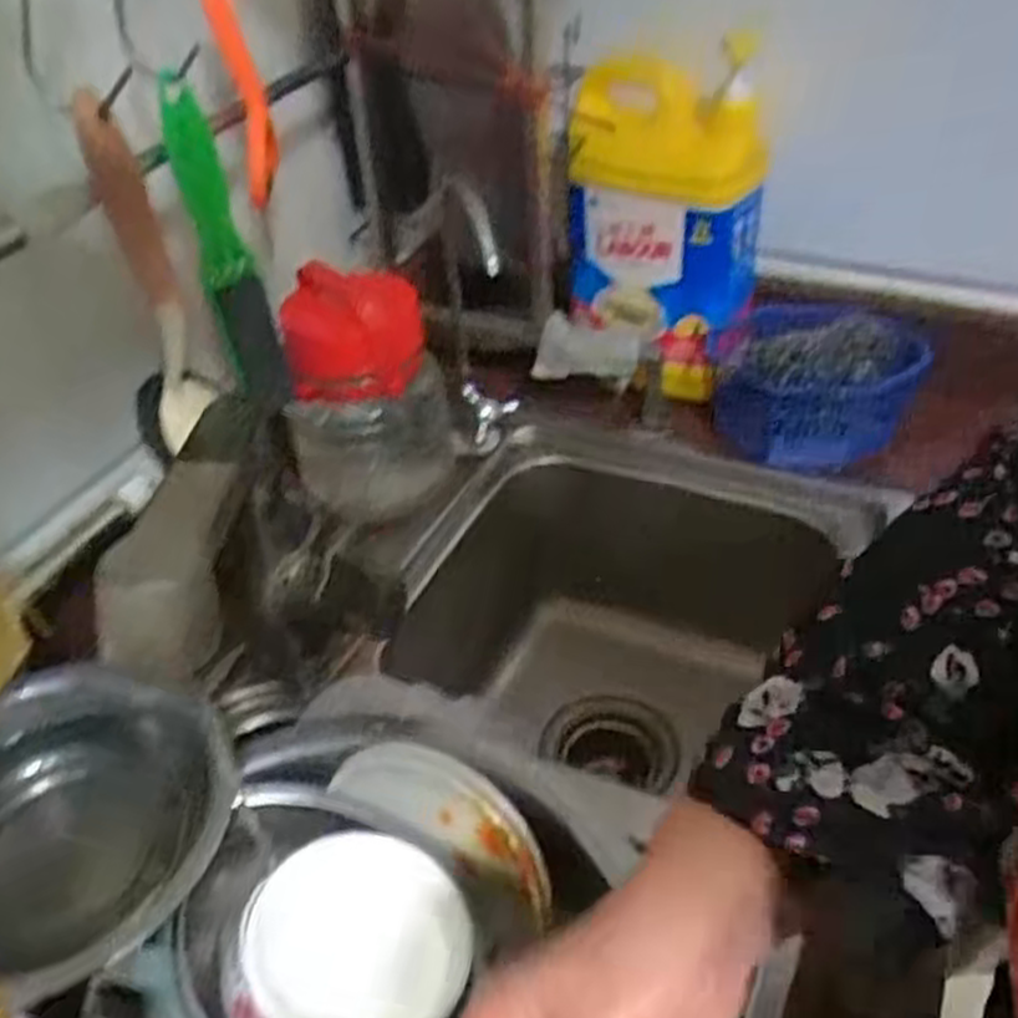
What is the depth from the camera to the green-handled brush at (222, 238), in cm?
60.5
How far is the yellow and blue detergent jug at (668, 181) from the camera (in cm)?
78.1
